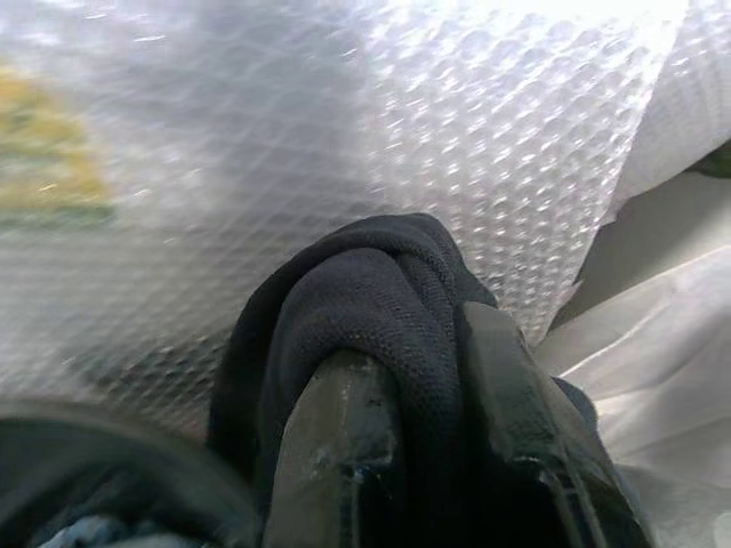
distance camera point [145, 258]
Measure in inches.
6.2 in
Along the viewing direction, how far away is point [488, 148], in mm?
155 mm
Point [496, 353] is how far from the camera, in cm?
7.3 cm
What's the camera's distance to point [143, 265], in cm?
15.9 cm
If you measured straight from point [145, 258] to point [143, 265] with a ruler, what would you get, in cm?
0.4 cm
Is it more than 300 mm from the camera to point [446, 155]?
No
